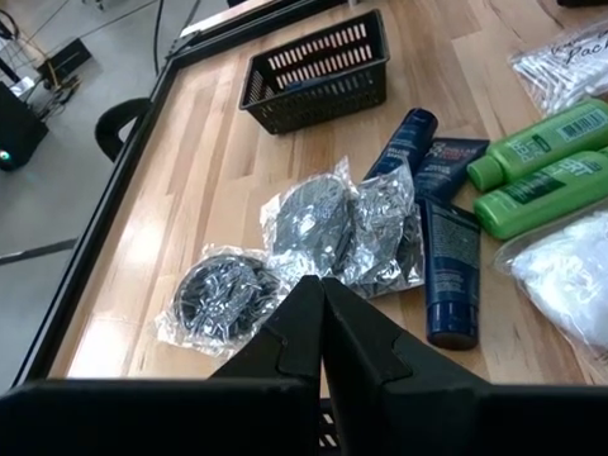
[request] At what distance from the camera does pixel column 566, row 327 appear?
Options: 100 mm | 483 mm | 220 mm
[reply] 220 mm
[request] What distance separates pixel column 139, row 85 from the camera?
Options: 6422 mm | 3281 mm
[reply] 3281 mm
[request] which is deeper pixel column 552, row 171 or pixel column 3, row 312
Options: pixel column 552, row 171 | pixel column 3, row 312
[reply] pixel column 3, row 312
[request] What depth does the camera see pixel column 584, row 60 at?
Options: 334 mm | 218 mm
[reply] 334 mm
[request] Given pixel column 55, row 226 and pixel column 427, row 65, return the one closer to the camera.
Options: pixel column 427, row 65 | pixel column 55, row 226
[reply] pixel column 427, row 65
